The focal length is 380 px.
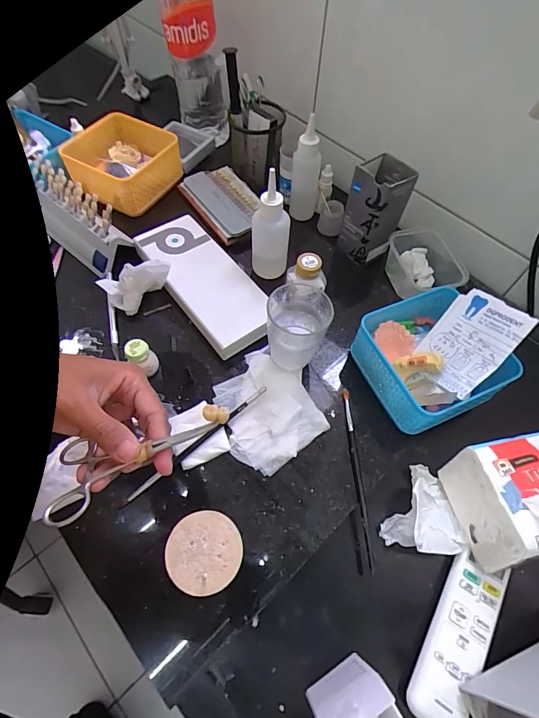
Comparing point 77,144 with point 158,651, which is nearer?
point 158,651

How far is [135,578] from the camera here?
0.34 meters

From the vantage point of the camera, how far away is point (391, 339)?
1.473 ft

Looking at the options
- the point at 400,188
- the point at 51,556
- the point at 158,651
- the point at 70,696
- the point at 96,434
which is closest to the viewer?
the point at 96,434

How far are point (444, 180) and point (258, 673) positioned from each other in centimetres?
68.4

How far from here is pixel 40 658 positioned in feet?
2.90

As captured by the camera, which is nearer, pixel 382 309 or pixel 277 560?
pixel 277 560

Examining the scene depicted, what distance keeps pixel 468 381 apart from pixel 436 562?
0.18m

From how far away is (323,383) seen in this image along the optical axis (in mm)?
447

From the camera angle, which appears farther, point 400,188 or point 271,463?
point 400,188

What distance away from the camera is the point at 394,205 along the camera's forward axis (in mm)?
480

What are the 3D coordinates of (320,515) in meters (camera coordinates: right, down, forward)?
(0.051, 0.155, 0.374)

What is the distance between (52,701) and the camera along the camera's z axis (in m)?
0.85

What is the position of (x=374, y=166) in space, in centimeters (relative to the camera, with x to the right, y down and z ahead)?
(13.8, -25.2, 49.6)

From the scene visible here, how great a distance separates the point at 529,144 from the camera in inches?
19.14

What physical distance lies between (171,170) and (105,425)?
0.50 metres

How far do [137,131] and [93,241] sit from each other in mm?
226

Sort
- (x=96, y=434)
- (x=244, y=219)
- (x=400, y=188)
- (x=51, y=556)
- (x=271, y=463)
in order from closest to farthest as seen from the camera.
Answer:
(x=96, y=434), (x=271, y=463), (x=400, y=188), (x=244, y=219), (x=51, y=556)

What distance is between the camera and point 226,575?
0.34 metres

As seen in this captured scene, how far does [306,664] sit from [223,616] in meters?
0.09

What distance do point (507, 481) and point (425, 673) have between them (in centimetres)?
17.5

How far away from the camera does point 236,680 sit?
1.074 ft

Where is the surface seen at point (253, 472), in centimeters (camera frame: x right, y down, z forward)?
(-1.7, 11.8, 39.3)
